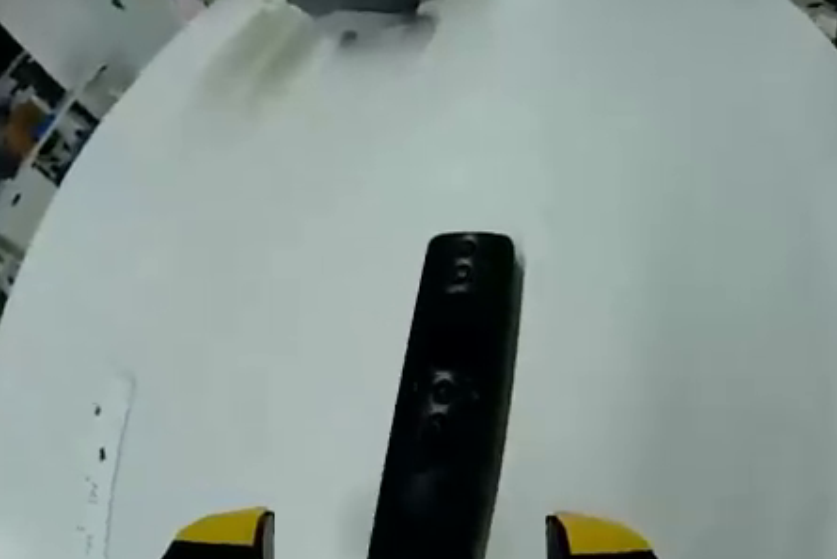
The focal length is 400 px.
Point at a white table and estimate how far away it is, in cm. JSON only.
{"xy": [698, 266], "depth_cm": 13.8}
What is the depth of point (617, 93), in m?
0.184
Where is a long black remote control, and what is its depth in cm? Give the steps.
Position in the image: (444, 422)
Opposite edges: (393, 415), (504, 436)
Span in pixels = √((504 − 393)² + (436 − 415)²) = 113 px
True span ≈ 4.1 cm
Distance = focal length × true span / span in pixels = 400 × 4.1 / 113 = 14.5 cm
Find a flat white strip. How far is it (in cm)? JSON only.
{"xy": [94, 465], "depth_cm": 20.0}
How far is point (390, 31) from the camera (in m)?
0.277
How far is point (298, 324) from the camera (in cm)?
18.5
